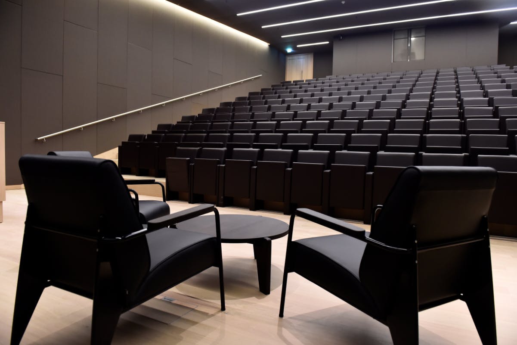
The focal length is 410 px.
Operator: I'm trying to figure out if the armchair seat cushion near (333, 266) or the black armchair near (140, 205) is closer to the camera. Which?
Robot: The armchair seat cushion.
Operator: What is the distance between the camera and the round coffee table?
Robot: 2.59 metres.
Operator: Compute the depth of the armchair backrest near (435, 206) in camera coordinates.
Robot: 1.75 metres.
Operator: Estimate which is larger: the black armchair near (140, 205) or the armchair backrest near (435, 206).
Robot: The black armchair.
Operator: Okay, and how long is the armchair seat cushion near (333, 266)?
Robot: 0.56 metres.
